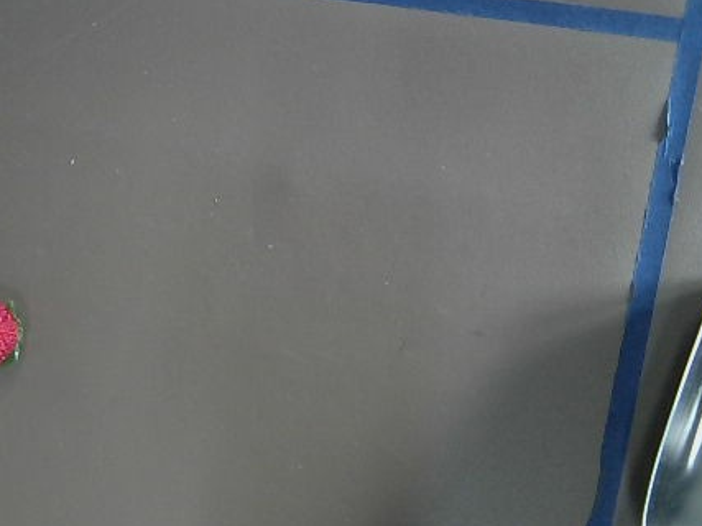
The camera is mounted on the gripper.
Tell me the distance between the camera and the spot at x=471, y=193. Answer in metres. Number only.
0.328

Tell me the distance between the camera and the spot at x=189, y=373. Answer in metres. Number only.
0.341

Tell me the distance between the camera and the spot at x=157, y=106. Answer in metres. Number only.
0.342

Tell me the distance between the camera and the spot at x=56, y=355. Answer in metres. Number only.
0.348

